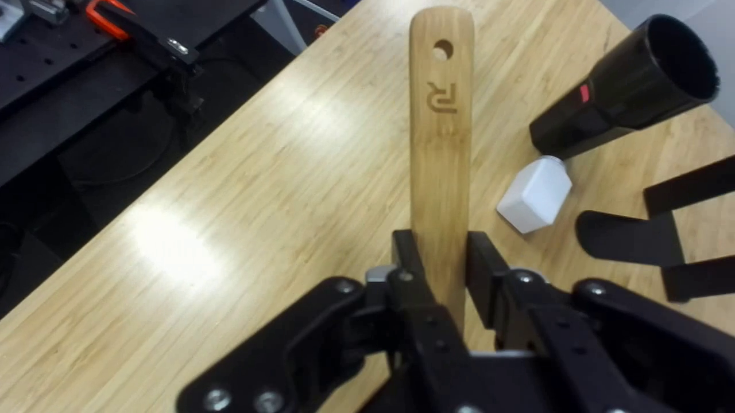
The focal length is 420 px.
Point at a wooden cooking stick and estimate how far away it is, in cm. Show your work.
Pixel: (443, 24)
Endpoints: (411, 167), (469, 169)
Apparent span = √((469 - 411)² + (169 - 167)²) = 58 px
Physical span ≈ 2.1 cm
Depth = focal length × physical span / apparent span = 420 × 2.1 / 58 = 15.2 cm
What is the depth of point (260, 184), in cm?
29.8
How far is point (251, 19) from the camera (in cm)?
115.4
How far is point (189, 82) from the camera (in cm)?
40.6
